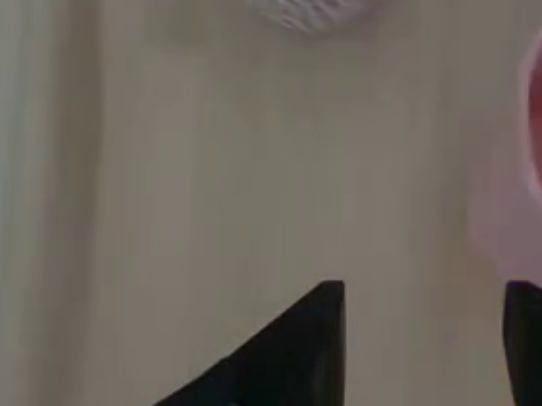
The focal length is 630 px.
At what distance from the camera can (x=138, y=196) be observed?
38.7 cm

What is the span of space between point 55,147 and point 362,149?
183 mm

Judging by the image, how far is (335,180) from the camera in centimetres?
37.8

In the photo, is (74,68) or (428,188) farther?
(74,68)

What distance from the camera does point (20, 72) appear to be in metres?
0.41

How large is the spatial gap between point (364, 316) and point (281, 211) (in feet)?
0.26

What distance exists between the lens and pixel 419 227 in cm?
36.7

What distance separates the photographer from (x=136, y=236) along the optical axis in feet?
1.25

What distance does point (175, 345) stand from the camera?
0.37 metres

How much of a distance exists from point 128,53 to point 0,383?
20.4cm

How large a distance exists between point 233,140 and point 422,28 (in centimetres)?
13.9

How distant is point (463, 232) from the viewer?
36.4cm

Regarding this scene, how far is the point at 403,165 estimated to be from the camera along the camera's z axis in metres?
0.38

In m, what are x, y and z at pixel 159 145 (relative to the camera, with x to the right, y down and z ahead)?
(-0.064, -0.034, 0.392)

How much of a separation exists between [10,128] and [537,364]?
0.38 metres

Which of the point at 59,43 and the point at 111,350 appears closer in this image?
the point at 111,350

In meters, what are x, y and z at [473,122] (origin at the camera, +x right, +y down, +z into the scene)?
(0.126, -0.050, 0.376)

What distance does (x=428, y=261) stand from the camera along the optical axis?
36.3 centimetres

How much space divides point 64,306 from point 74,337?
0.061ft

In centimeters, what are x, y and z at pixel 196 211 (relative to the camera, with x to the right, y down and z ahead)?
(-4.2, 0.5, 38.2)
